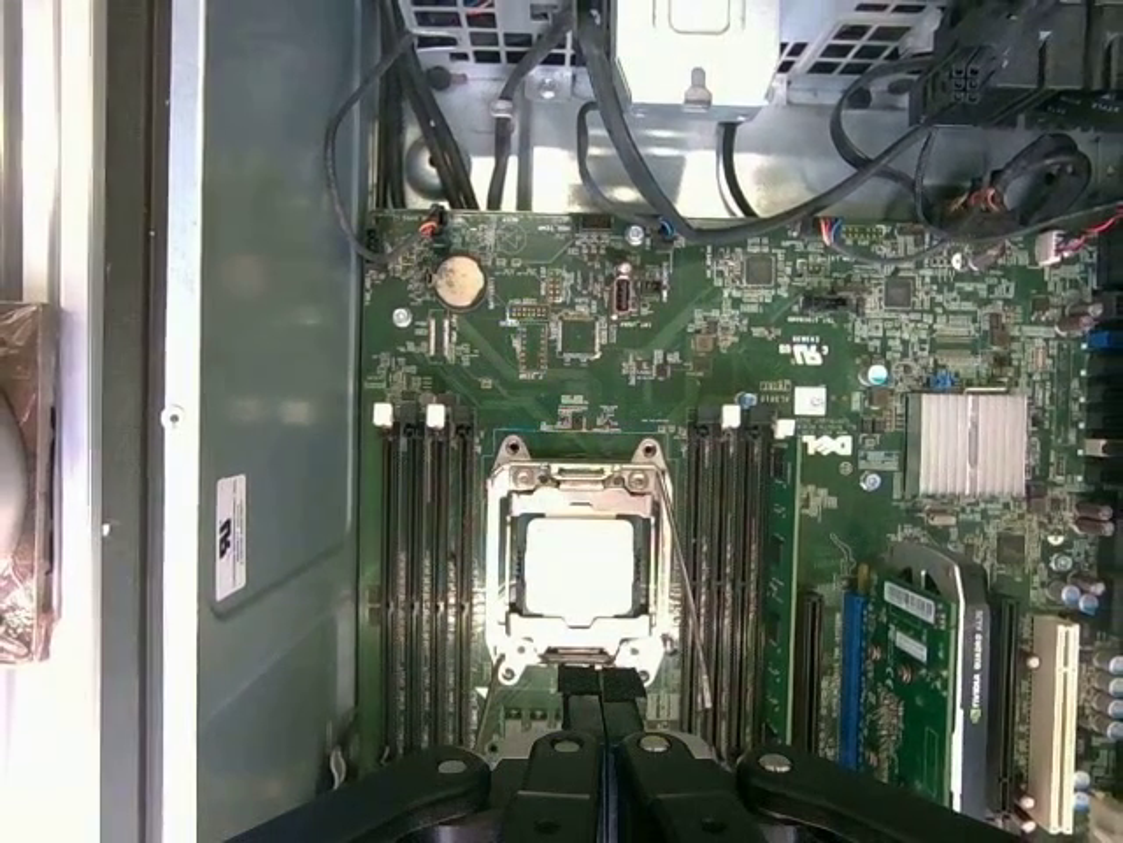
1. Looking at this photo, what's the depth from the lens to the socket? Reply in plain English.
Approximately 28.8 cm.
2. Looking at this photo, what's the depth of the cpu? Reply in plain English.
Approximately 28.3 cm.
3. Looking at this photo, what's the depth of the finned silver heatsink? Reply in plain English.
Approximately 28.2 cm.
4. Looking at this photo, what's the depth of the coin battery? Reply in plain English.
Approximately 28.1 cm.
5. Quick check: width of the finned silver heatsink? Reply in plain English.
Around 4.7 cm across.
